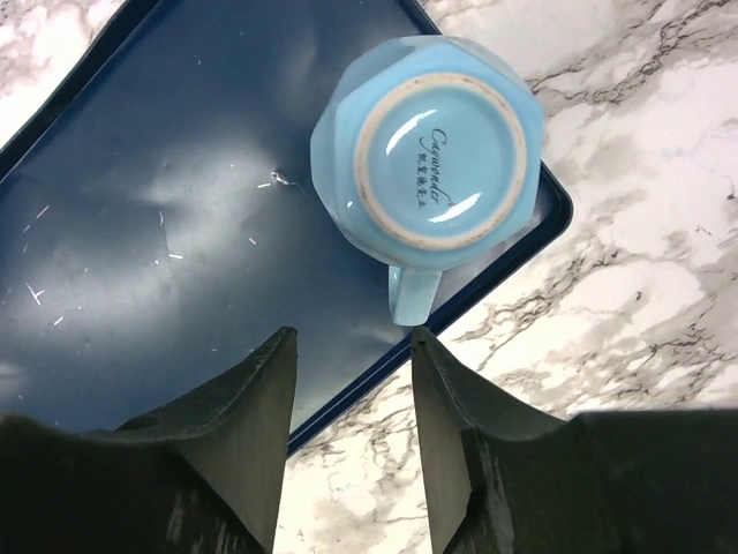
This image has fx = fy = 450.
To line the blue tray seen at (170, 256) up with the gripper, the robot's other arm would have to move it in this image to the right.
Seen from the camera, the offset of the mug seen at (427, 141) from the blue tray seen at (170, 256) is 124 millimeters right, 25 millimeters up and 120 millimeters back.
